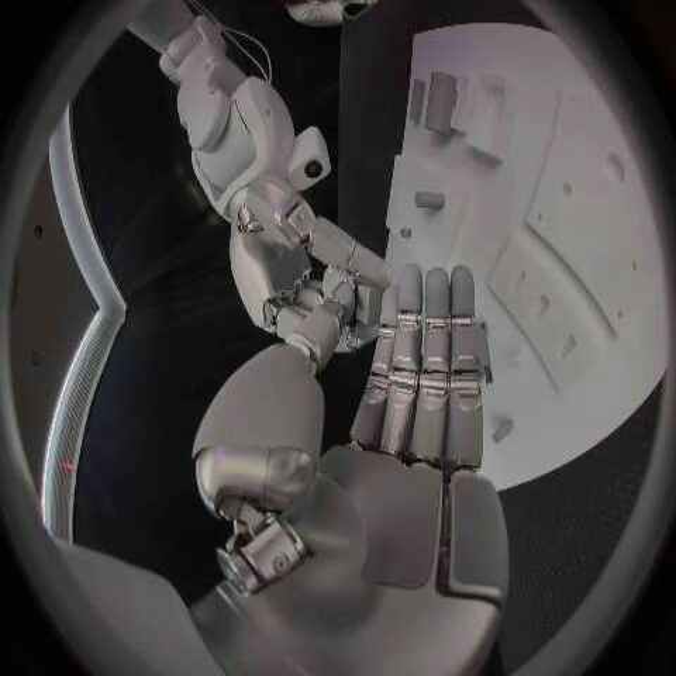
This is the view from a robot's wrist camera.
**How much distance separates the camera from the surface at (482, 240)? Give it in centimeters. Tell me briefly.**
From the viewpoint of this photo, the surface at (482, 240) is 16.0 cm away.

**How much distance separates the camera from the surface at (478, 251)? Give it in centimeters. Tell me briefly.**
From the viewpoint of this photo, the surface at (478, 251) is 16.9 cm away.

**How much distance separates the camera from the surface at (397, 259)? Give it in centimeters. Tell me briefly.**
From the viewpoint of this photo, the surface at (397, 259) is 32.9 cm away.

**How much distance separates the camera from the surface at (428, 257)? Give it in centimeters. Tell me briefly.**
From the viewpoint of this photo, the surface at (428, 257) is 24.0 cm away.

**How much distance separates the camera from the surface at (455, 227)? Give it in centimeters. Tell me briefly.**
From the viewpoint of this photo, the surface at (455, 227) is 18.5 cm away.

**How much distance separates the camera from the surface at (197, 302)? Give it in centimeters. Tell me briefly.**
From the viewpoint of this photo, the surface at (197, 302) is 117.8 cm away.

